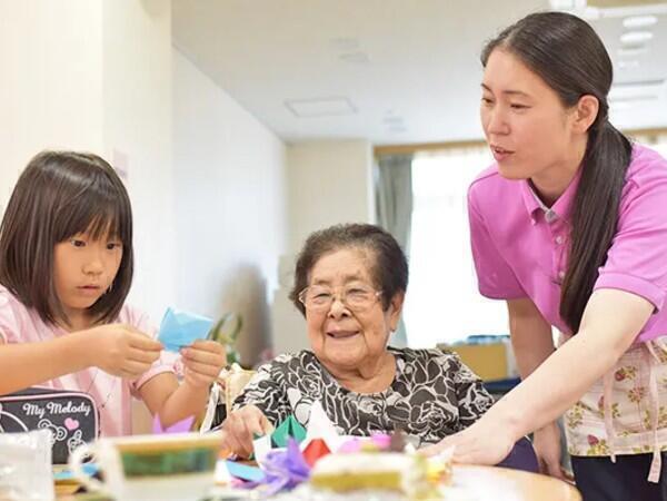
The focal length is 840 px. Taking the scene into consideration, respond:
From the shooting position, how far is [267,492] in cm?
83

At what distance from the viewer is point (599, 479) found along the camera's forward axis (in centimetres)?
140

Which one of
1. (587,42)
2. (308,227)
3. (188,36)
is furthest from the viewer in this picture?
(308,227)

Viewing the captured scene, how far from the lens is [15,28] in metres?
2.82

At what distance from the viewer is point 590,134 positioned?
135cm

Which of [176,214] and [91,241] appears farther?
[176,214]

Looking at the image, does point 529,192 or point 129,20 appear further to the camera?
point 129,20

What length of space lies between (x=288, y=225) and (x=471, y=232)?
21.1 ft

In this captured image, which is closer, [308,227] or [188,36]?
[188,36]

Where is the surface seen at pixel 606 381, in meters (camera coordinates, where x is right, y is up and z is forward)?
(0.44, -0.21, 1.34)

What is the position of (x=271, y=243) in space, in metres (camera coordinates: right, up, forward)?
(-0.54, 0.06, 7.32)

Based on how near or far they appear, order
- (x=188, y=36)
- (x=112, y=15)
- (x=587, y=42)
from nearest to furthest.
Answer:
(x=587, y=42), (x=112, y=15), (x=188, y=36)

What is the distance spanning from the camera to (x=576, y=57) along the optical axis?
1.27 metres

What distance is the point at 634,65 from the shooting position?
5.75 metres

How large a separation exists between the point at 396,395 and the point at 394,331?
0.20m

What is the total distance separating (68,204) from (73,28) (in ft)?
5.46

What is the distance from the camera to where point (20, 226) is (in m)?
1.43

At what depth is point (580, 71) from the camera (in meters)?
1.28

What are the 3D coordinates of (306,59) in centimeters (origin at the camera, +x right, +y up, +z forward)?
(-17, 122, 537)

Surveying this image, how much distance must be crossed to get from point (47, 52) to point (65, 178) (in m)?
1.58

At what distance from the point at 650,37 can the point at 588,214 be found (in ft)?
14.2

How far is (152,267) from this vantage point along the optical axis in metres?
3.16

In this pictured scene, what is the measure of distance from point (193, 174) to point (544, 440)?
159 inches
